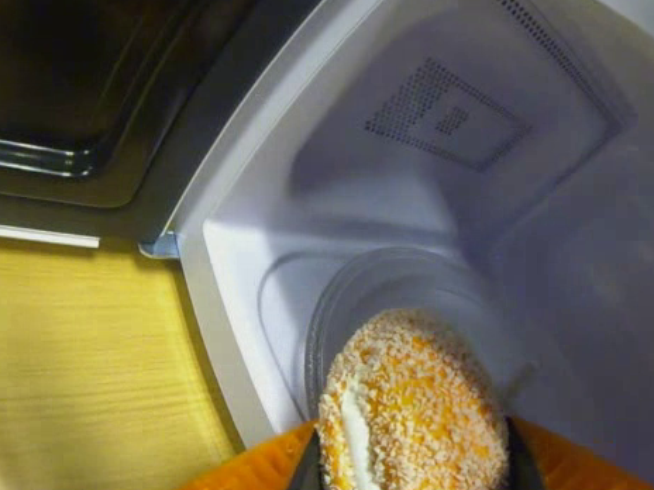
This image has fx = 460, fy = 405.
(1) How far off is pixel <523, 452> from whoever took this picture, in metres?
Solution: roughly 0.11 m
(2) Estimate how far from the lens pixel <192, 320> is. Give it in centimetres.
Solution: roughly 23 cm
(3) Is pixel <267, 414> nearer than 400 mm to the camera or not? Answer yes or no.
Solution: yes
